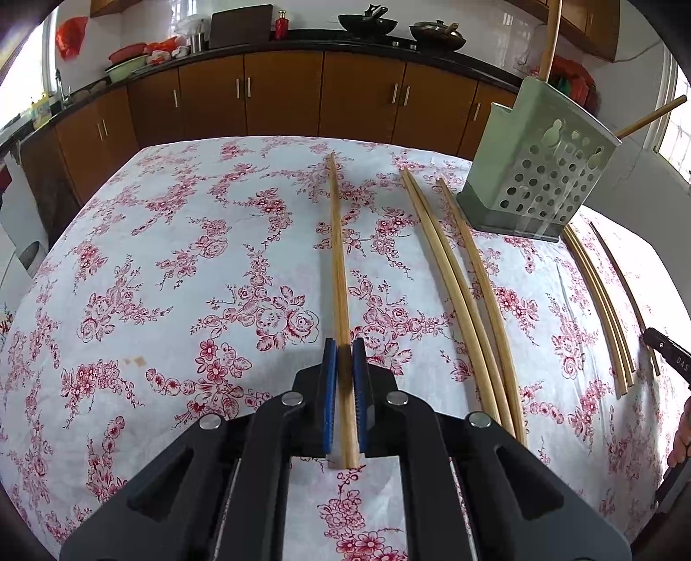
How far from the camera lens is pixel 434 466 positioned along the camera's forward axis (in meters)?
0.048

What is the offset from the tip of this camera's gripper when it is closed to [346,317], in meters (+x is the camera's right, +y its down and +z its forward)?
(0.001, -0.016, 0.008)

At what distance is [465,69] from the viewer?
859mm

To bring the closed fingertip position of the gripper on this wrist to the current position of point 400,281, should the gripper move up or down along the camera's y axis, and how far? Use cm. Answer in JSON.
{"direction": "up", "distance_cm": 3.4}

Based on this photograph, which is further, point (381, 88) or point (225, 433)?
point (381, 88)

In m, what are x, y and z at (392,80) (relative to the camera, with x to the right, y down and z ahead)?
(0.220, -0.917, 0.955)

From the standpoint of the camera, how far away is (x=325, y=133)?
119.0 centimetres

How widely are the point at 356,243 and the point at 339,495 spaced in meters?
0.149

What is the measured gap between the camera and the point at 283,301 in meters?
0.143

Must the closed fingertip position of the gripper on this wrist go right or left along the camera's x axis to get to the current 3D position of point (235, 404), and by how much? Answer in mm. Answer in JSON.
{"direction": "left", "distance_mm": 49}

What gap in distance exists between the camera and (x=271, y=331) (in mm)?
131

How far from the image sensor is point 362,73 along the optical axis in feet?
3.061

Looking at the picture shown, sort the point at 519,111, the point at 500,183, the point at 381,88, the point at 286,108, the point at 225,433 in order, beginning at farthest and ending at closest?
the point at 286,108, the point at 381,88, the point at 500,183, the point at 519,111, the point at 225,433

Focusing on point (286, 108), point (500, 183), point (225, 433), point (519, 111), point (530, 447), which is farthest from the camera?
point (286, 108)

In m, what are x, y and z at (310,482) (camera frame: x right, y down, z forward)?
(-0.014, 0.084, 0.087)

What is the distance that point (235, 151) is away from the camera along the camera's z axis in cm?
25.3

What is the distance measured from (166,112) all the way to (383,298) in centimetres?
157.8

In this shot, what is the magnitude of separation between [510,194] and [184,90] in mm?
1493

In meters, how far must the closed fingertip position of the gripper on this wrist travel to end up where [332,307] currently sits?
0.026

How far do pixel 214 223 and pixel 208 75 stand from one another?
4.267 ft

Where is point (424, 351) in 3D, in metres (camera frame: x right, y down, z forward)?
(0.042, 0.037, 0.133)

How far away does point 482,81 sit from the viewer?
88.9 cm

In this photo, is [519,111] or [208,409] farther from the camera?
[519,111]

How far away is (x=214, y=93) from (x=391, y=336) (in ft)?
4.659

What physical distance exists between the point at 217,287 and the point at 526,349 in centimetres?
19.4

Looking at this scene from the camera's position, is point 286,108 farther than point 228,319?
Yes

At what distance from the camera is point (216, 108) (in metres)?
1.019
